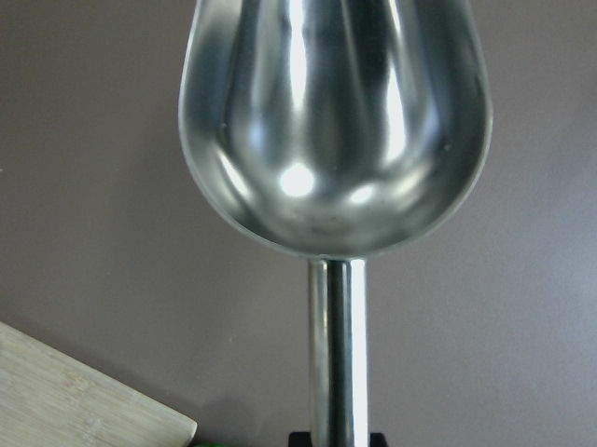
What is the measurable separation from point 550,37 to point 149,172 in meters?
0.289

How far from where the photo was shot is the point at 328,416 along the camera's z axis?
9.9 cm

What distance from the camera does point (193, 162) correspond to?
13.4 centimetres

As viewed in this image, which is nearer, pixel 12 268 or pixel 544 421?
pixel 12 268

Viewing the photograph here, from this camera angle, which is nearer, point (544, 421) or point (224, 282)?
point (224, 282)

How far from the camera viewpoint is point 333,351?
0.325ft

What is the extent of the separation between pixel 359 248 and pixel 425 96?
5.5 centimetres

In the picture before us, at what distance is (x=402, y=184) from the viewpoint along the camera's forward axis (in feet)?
0.420

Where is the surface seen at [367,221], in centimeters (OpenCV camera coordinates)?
(2.0, 0.0, 12.7)

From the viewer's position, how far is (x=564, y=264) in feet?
1.042

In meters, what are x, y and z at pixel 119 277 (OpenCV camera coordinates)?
(-0.122, 0.037, 0.292)

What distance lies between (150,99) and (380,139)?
20.0cm

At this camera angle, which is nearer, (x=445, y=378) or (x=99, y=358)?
(x=99, y=358)

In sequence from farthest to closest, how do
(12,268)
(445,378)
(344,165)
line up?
1. (445,378)
2. (12,268)
3. (344,165)

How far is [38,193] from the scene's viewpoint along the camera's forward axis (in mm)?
282

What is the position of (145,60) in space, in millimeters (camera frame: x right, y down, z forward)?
(-99, -104, 277)

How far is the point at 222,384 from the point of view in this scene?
307 mm

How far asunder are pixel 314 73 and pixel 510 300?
10.16 inches

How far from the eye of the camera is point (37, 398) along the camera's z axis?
280 mm

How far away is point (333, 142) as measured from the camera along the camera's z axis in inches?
5.12

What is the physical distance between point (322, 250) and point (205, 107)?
5.8 centimetres

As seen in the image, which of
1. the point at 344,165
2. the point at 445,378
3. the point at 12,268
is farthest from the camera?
the point at 445,378

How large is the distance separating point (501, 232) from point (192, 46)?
0.839 feet
